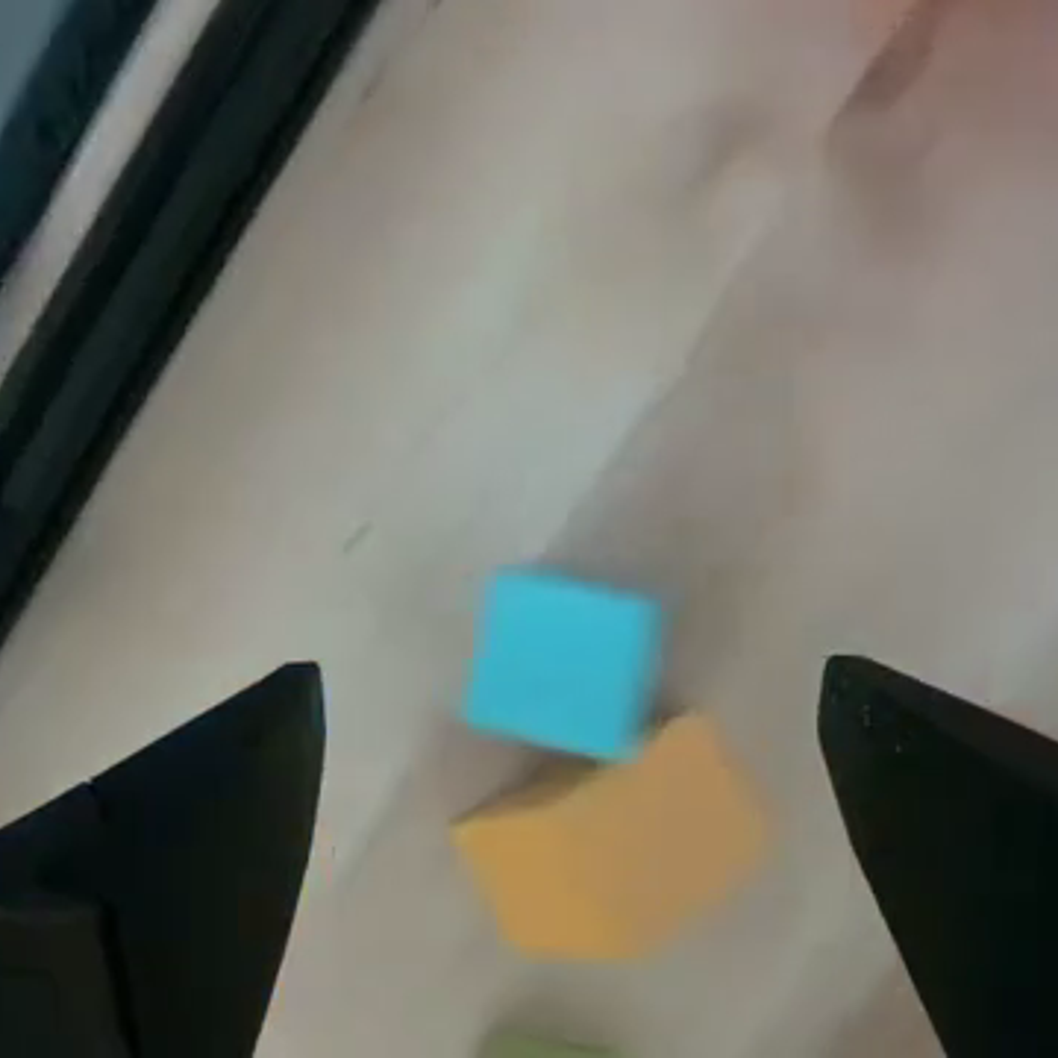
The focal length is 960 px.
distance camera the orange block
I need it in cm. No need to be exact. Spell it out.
seventeen centimetres
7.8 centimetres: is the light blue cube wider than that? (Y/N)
N
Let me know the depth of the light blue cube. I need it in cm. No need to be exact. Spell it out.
seventeen centimetres
